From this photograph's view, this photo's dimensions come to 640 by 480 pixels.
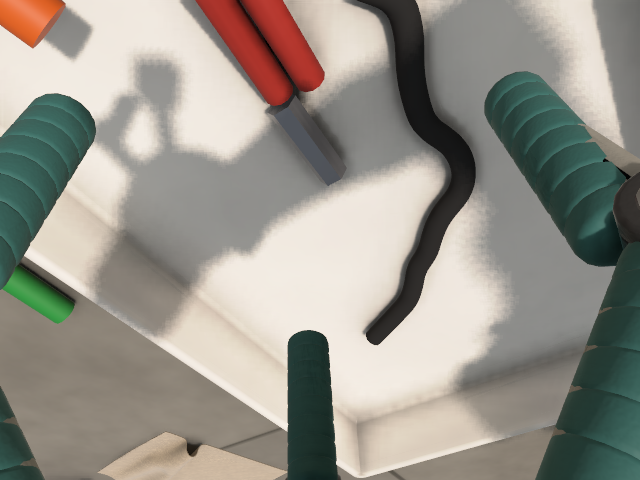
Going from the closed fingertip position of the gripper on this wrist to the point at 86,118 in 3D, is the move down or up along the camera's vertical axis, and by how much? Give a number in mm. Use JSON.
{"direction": "up", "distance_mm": 17}

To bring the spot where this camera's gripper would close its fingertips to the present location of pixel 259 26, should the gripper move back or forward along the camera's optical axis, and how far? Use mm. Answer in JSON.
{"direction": "forward", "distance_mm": 105}

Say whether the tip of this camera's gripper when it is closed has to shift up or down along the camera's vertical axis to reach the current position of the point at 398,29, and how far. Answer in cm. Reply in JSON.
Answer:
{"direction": "up", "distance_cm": 10.1}

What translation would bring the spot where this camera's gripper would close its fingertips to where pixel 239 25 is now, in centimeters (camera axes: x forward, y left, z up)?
(10.1, 3.2, 9.2)

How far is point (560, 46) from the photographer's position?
0.280 m

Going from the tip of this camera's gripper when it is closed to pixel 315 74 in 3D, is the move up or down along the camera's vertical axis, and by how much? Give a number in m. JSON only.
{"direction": "up", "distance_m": 0.082}

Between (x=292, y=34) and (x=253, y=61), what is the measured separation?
0.079 ft

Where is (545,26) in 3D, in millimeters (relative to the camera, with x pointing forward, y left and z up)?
(272, -125, 118)

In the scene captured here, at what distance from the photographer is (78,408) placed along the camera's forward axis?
0.550 meters

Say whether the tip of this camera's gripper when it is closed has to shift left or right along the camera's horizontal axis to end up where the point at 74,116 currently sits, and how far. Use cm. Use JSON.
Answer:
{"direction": "left", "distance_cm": 4.5}

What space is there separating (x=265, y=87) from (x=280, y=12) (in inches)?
1.77

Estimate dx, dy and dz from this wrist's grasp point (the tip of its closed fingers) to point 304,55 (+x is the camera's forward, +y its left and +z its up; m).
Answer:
(0.125, 0.002, 0.087)

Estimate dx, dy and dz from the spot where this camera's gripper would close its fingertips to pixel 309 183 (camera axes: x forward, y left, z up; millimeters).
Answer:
(209, 1, 30)

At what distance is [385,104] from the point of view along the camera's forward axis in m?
0.300

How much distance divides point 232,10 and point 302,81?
0.057m

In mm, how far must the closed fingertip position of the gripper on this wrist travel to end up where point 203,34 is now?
182

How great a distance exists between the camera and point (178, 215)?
0.354 meters

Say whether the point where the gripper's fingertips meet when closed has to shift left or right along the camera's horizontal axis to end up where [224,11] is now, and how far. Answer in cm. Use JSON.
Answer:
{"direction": "left", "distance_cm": 3.7}

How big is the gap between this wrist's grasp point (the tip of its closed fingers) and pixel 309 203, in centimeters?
22.2

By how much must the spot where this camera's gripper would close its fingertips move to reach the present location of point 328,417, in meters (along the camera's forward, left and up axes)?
(0.015, -0.008, -0.061)
